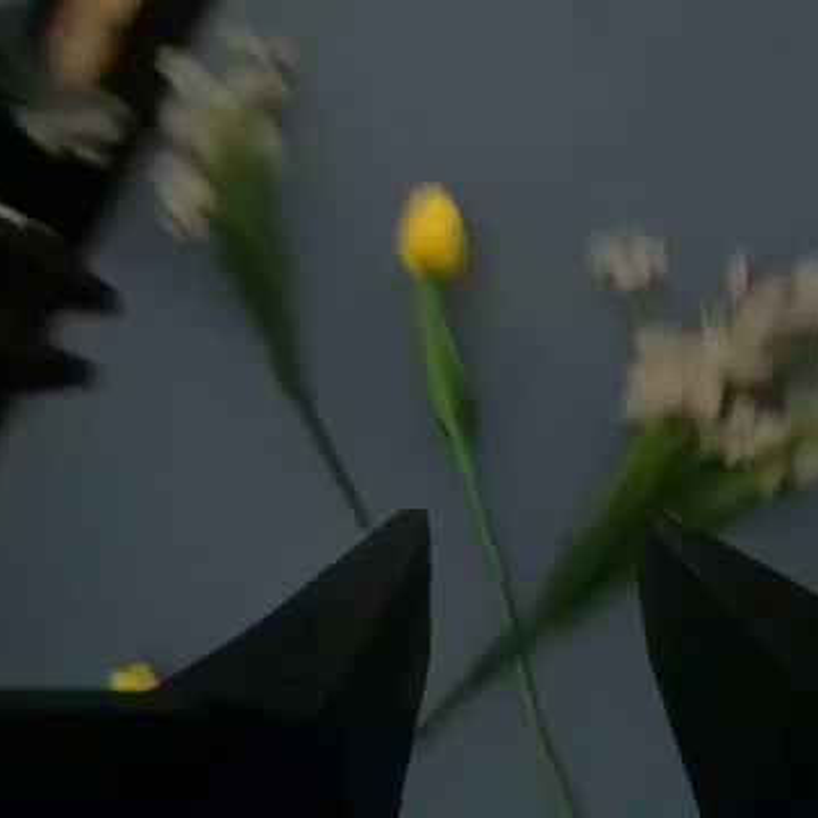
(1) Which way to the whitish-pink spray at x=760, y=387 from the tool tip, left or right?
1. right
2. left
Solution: 1.
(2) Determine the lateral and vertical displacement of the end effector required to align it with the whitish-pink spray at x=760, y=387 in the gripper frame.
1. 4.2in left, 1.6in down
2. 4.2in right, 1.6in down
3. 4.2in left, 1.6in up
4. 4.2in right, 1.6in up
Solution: 2.
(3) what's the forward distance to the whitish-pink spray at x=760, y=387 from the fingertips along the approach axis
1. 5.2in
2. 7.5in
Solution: 2.
